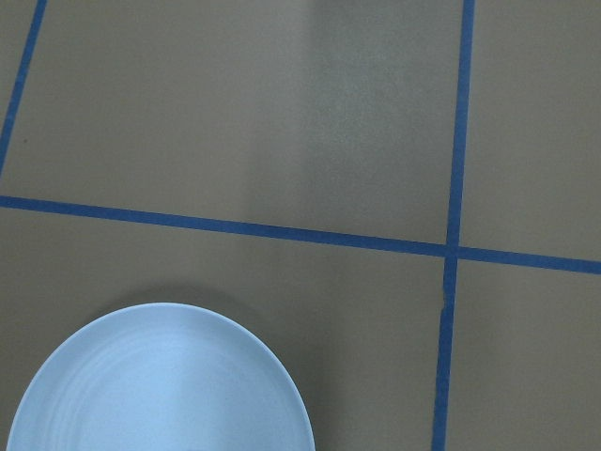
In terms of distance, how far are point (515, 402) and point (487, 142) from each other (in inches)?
8.24

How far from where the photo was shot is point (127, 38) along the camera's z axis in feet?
1.327

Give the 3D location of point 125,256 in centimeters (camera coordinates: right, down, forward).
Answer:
(-14.9, 2.7, 36.9)

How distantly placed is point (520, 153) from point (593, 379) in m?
0.186

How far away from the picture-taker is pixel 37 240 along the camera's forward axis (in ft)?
1.233

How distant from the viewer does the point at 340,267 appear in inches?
14.04

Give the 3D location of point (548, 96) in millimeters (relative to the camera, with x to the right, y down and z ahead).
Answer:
(213, -110, 371)

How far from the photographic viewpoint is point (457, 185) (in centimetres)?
36.2

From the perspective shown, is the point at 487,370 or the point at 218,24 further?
the point at 218,24

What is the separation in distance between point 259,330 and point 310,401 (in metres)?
0.068

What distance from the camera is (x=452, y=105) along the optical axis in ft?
1.228

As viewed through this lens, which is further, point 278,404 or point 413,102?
point 413,102

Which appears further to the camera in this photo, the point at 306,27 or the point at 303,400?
the point at 306,27

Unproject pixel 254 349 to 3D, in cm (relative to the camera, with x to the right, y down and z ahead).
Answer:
(-3.6, 9.6, 33.0)

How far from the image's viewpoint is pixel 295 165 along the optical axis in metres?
0.373

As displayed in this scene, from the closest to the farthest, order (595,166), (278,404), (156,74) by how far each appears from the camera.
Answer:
1. (278,404)
2. (595,166)
3. (156,74)

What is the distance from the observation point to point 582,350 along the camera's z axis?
0.335m

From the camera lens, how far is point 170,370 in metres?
0.346

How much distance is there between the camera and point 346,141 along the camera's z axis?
0.374 m

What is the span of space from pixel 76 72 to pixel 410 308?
36.6 cm

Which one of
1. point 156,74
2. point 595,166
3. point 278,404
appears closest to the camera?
point 278,404

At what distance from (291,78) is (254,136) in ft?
0.208

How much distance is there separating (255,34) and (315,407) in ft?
1.075
